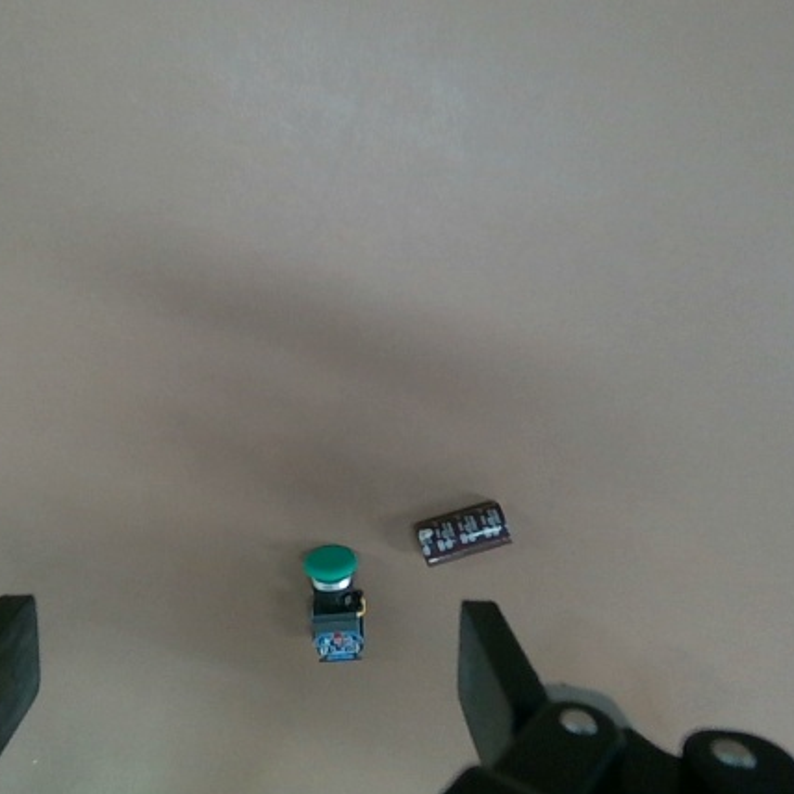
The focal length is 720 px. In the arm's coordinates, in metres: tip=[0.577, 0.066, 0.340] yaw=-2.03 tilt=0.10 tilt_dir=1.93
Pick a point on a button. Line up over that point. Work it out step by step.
Button: at (332, 607)
Spot straight below the gripper: (315, 351)
Gap right in the picture ~ 0.011 m
Gap up in the picture ~ -0.182 m
Picture right, in the arm's axes = (cos(yaw), sin(yaw)) = (cos(-2.03), sin(-2.03)) = (-0.443, -0.896)
Picture up, in the arm's axes = (-sin(yaw), cos(yaw)) = (0.896, -0.443)
Move = gap right * picture right + gap up * picture up = 0.011 * (-0.443, -0.896) + (-0.182) * (0.896, -0.443) = (-0.168, 0.071) m
Goal = tip + move = (0.577, 0.066) + (-0.168, 0.071) = (0.409, 0.137) m
Distance to move = sqrt((-0.168)**2 + 0.071**2) = 0.182 m
Lined up before moving (within 0.02 m)? 0.182 >= 0.02, so no
